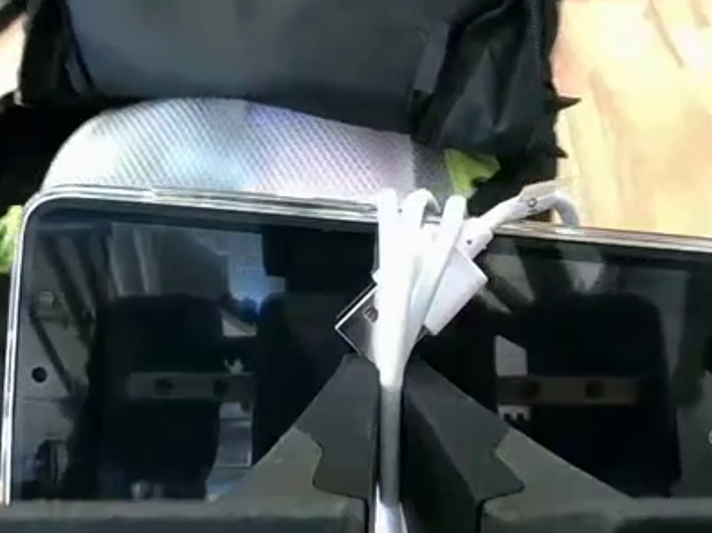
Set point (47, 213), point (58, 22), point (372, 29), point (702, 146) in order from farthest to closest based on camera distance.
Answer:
point (702, 146)
point (58, 22)
point (372, 29)
point (47, 213)

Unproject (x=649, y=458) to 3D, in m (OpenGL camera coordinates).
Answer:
(0.063, -0.041, -0.127)

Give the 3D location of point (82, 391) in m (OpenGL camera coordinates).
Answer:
(-0.059, -0.027, -0.122)

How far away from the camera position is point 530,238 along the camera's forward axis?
0.127 m

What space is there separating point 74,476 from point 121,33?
0.244 m

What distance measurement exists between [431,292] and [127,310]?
0.216ft

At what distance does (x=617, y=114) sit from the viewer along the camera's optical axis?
0.386 meters

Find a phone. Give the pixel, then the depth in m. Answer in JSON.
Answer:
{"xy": [505, 352], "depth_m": 0.126}

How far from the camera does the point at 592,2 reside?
500 mm

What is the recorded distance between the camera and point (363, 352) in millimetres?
107

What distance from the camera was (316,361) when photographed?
0.399 feet

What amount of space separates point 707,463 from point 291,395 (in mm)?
91

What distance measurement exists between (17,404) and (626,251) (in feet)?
0.442

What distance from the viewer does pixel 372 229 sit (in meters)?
0.121

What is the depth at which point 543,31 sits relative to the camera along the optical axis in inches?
9.90

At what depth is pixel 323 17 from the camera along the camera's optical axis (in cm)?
26.1

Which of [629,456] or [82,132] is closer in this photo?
[629,456]

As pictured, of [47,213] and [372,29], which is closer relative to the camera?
[47,213]

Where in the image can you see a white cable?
[419,271]
